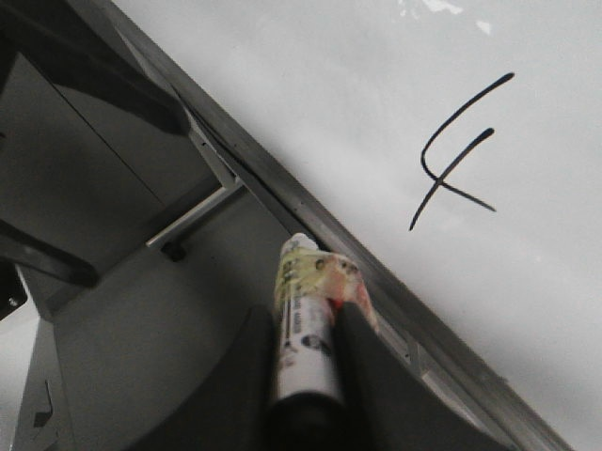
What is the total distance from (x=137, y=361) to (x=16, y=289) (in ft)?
2.96

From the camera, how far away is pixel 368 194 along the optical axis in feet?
0.92

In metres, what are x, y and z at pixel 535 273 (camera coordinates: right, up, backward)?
(0.106, -0.027, -0.214)

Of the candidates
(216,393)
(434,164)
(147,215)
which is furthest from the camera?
(147,215)

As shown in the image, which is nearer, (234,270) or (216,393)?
(216,393)

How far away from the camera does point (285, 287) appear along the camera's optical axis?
0.13 m

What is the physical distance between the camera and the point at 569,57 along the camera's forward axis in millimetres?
194

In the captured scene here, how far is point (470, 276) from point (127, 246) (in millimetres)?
1293

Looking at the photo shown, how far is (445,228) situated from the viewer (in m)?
0.24

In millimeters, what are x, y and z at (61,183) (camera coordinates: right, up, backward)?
(-593, 78, -1131)

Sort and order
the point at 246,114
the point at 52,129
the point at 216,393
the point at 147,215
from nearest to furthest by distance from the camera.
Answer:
the point at 216,393 < the point at 246,114 < the point at 52,129 < the point at 147,215

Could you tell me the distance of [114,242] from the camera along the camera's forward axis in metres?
1.34

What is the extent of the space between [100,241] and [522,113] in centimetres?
129.7

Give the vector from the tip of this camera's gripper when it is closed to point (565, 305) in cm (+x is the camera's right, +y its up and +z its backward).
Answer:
(11.4, -0.8, -8.8)

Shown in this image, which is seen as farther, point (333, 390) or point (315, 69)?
point (315, 69)

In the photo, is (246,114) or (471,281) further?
(246,114)

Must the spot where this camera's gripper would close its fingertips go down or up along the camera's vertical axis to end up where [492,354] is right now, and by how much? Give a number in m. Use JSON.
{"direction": "down", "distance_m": 0.038}

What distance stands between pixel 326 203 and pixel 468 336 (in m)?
0.12

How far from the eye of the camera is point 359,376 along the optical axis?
81mm

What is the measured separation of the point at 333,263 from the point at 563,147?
128 mm

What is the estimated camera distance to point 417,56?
0.25 metres

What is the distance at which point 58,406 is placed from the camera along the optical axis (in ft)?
1.58

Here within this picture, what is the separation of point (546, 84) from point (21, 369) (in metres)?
0.48

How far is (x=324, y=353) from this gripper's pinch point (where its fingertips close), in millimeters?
22

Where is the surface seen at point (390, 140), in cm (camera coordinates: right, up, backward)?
(4.9, 4.3, -26.5)

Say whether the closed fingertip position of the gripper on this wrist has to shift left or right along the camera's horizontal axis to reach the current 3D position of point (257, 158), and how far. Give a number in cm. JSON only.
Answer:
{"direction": "left", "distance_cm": 3.7}

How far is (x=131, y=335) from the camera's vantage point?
4.318 ft
